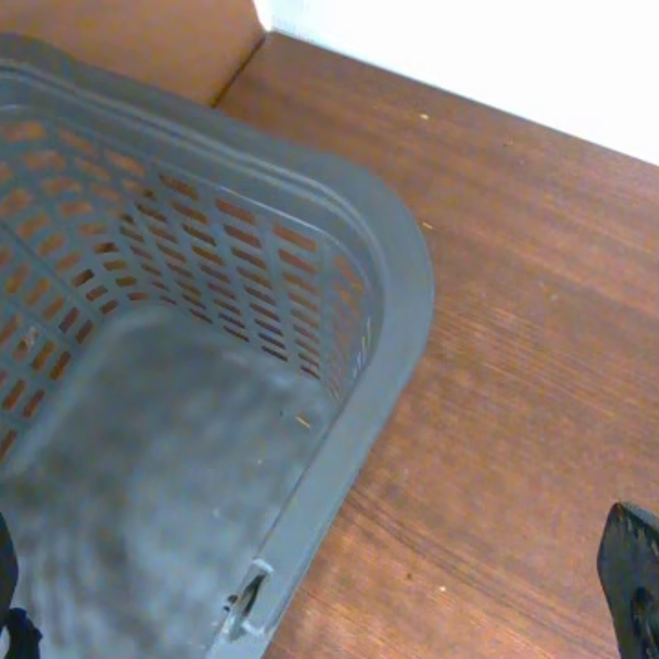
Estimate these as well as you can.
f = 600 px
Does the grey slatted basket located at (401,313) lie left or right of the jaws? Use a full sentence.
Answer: Measured against the claw, the grey slatted basket located at (401,313) lies right.
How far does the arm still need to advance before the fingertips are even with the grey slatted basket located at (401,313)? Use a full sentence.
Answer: The remaining forward travel before the fingers are even with the grey slatted basket located at (401,313) is 12.4 cm.
